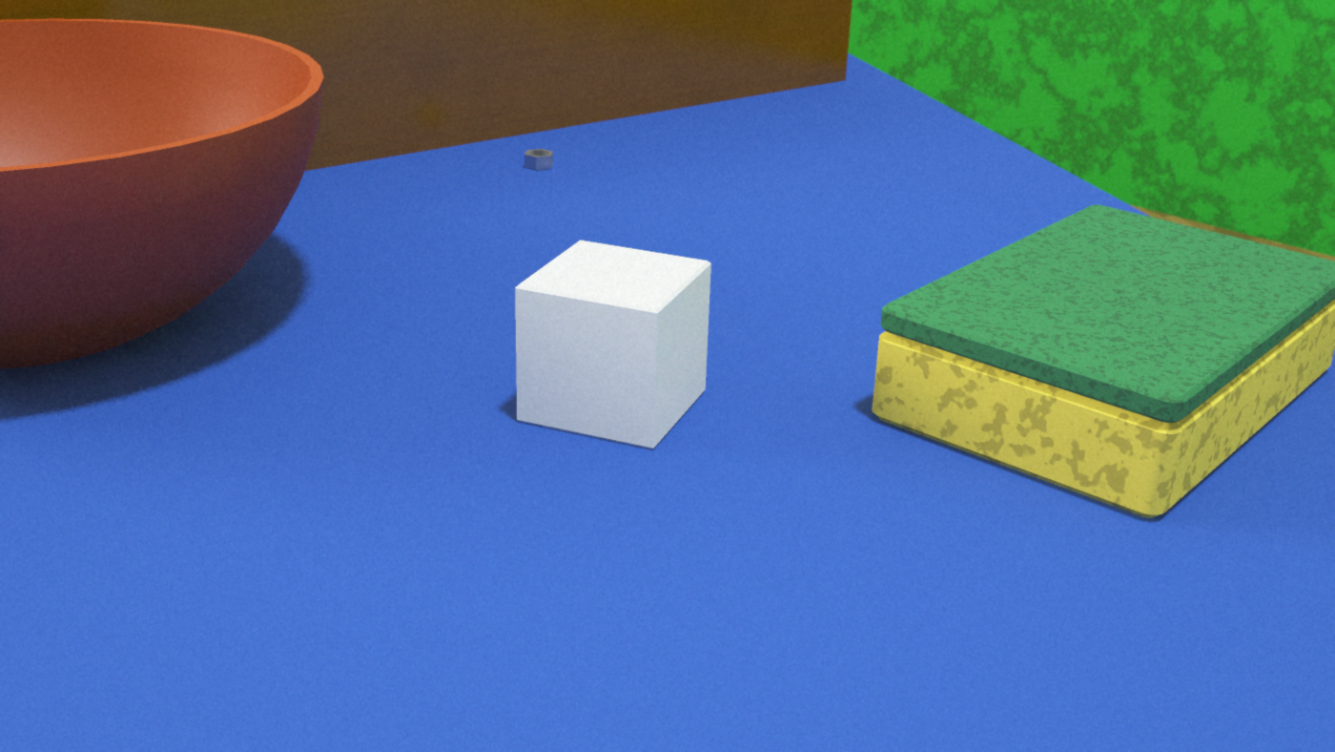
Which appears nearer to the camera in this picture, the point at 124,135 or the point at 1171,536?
the point at 1171,536

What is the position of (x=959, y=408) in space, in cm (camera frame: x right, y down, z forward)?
(6.6, 0.7, 32.5)

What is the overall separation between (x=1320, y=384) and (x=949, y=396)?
0.113 meters

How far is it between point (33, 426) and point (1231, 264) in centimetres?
29.1

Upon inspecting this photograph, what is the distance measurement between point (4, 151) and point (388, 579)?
0.770 ft

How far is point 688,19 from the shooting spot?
1.952ft

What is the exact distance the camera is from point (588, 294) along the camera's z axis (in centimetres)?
31.8

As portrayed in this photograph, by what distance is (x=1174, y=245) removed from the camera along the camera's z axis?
37.7 cm

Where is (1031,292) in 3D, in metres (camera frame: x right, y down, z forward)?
(0.086, -0.020, 0.343)

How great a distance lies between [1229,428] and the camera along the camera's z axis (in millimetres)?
322

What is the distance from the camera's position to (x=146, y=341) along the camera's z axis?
14.66 inches

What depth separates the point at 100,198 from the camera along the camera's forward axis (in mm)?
307

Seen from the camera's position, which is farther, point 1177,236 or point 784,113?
point 784,113

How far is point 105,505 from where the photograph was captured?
0.296 meters

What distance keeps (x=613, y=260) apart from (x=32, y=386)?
0.143 metres

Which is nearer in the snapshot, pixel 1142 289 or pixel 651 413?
pixel 651 413

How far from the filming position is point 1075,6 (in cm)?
356.8
